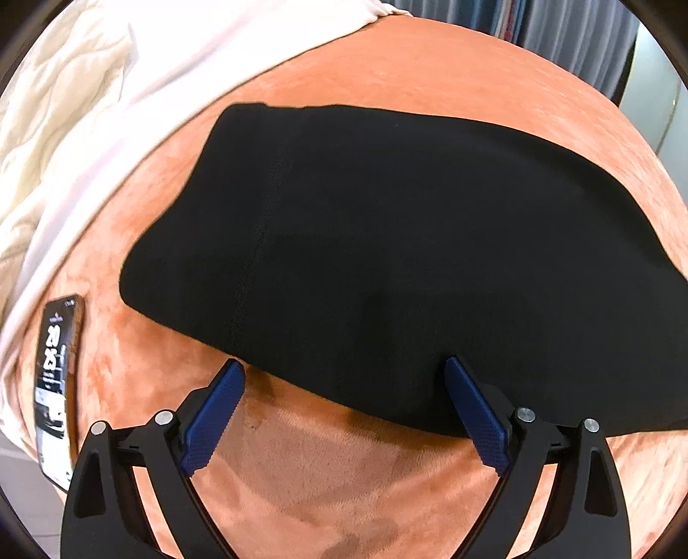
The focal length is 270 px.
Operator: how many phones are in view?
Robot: There is one phone in view.
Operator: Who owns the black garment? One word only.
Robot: Unknown
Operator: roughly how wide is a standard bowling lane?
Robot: A standard bowling lane is about 1.05 m wide.
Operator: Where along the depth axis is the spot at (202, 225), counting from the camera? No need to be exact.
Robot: 0.15 m
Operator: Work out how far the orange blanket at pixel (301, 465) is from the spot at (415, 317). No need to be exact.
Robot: 0.09 m
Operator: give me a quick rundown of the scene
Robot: A piece of black fabric, possibly a garment, lies on an orange surface that looks like a bed cover, with two dark gripper fingers with blue pads at the bottom edge. A phone with its screen lit is on the left, and white and cream bedding is at the upper left. Grey curtain-like fabric shows in the background at the top.
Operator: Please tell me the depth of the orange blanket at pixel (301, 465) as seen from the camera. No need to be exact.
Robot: 0.11 m
